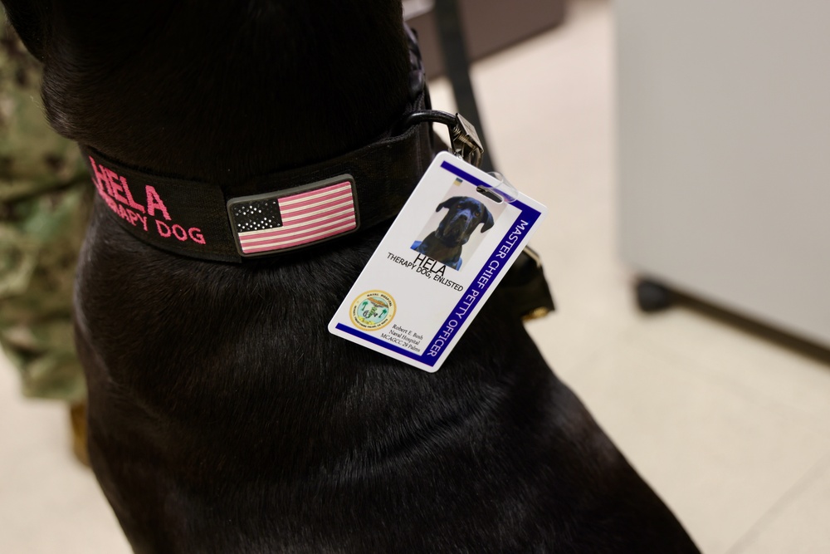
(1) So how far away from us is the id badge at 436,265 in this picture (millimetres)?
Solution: Its depth is about 526 mm.
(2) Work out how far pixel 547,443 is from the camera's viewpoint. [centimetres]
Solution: Roughly 55.5 cm from the viewpoint.
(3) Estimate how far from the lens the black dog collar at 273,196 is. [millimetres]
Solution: It's roughly 505 mm from the lens.
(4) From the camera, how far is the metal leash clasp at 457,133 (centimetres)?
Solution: Around 52.8 cm.
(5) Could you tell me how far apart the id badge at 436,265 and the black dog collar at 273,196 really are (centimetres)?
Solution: approx 7.5 cm
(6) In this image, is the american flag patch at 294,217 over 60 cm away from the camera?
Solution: no
